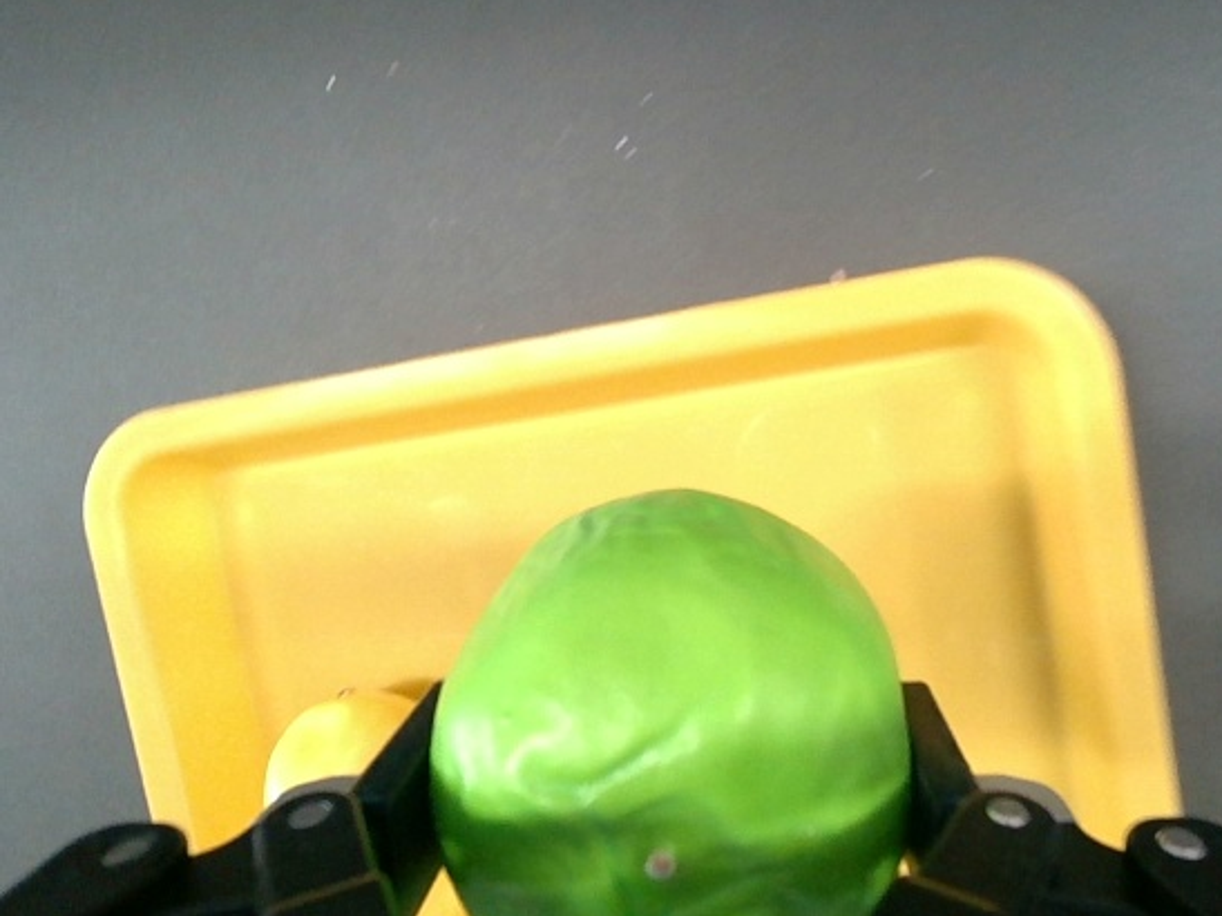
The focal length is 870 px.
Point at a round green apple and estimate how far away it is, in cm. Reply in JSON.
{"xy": [673, 740], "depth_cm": 10.8}
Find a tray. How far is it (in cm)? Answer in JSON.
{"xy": [300, 541], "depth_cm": 30.1}
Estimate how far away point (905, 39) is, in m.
0.259
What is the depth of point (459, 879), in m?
0.118
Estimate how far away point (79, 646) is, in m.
0.321
